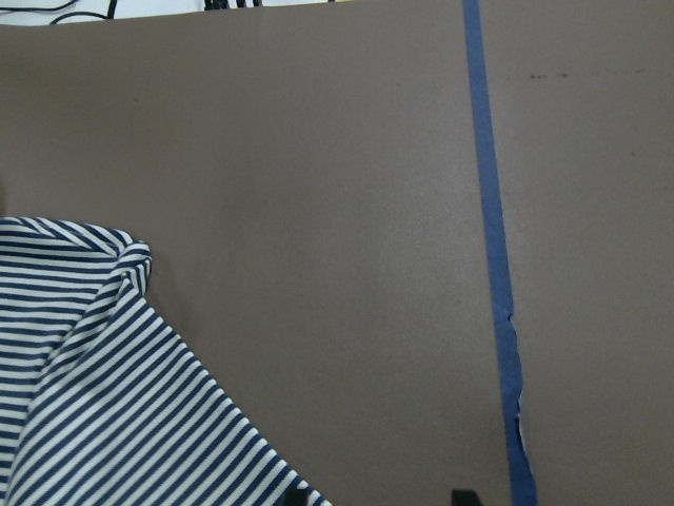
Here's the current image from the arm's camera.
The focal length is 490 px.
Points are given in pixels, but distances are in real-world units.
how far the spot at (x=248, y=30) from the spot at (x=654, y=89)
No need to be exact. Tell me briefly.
Straight line: 25 cm.
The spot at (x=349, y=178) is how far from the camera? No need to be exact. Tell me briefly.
27 cm.
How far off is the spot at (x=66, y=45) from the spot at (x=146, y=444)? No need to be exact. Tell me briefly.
I get 28 cm.
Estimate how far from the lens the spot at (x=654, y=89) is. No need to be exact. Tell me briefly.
Roughly 28 cm from the viewpoint.
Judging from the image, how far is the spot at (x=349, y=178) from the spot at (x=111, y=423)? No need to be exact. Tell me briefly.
Roughly 17 cm.
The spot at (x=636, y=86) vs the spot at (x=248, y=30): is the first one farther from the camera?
Nope.
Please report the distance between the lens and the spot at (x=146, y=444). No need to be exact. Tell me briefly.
I'd say 22 cm.
